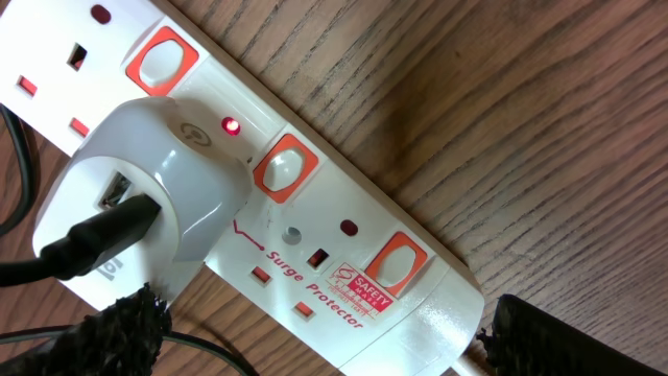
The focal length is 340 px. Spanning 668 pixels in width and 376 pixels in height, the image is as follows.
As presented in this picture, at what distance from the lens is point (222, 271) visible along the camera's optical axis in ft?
0.43

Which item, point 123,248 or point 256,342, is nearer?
point 123,248

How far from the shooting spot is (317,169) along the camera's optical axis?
0.12 metres

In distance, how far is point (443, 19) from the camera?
119 mm

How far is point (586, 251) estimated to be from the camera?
5.46 inches

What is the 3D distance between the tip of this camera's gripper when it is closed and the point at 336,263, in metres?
0.03

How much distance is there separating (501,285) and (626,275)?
0.05 meters

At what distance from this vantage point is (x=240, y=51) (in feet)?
0.43

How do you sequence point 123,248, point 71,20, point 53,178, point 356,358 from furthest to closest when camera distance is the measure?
point 53,178
point 356,358
point 71,20
point 123,248

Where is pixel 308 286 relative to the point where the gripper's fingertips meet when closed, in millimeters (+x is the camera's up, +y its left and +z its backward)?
(-3, 8, -34)

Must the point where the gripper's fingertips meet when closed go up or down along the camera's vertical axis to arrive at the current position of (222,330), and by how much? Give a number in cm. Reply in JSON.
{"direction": "down", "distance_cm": 4.0}

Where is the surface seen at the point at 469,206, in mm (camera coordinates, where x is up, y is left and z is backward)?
(-8, -57, -139)

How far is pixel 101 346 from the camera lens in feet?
0.23

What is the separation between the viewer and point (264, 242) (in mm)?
126

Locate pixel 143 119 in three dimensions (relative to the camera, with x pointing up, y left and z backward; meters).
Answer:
(0.017, 0.048, -0.086)

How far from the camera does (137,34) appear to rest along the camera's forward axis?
10.9cm

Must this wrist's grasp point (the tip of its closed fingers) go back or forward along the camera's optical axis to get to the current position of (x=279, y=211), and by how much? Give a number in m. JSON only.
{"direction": "forward", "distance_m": 0.027}

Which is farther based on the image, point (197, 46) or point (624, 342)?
point (624, 342)

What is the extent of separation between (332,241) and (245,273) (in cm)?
3.7

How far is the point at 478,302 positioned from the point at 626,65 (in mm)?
98

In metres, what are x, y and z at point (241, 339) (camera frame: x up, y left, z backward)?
(-0.080, 0.047, -0.177)

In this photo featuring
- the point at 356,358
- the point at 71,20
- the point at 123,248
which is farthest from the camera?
the point at 356,358

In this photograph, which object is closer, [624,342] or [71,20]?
[71,20]

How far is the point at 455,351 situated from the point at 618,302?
0.08 meters

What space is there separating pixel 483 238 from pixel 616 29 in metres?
0.09

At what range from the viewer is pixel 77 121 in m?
0.12

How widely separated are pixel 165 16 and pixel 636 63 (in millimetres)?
161
